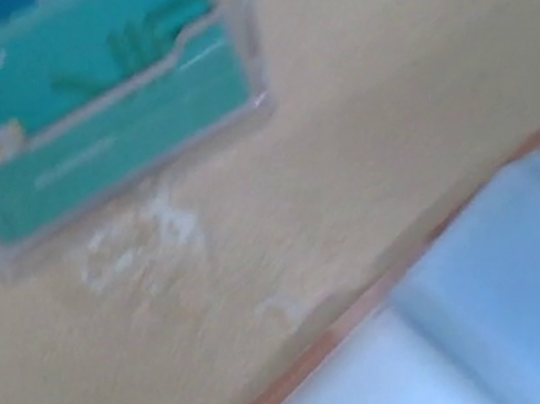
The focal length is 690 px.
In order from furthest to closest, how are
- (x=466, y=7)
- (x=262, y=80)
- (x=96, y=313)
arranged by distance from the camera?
1. (x=466, y=7)
2. (x=262, y=80)
3. (x=96, y=313)

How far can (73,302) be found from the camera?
20.9 centimetres

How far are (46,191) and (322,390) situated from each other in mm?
100

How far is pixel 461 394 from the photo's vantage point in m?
0.20

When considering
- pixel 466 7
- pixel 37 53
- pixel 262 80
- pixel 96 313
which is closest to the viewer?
pixel 37 53

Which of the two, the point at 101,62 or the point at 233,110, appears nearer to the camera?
the point at 101,62

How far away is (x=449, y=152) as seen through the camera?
23.7 cm

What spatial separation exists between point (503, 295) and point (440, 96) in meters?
0.07

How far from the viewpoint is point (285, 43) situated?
0.25 meters

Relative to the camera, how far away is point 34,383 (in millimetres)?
200

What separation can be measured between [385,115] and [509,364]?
89mm

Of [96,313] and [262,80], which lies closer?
[96,313]

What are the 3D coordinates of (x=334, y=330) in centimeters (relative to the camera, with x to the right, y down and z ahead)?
(1.9, 4.0, 21.3)

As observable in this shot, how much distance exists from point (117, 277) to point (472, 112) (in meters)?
0.13

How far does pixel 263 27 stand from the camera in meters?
0.25

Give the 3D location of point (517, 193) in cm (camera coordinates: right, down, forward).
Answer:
(7.6, -0.3, 22.2)

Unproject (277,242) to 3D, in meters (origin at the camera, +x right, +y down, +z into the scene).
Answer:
(0.002, 0.013, 0.221)

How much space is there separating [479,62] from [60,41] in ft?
0.47

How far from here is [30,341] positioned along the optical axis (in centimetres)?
20.4

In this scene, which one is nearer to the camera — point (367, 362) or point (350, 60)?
point (367, 362)

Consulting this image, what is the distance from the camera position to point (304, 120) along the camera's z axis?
23.7 centimetres

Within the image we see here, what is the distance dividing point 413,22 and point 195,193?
102mm

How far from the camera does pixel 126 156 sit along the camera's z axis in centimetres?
21.1
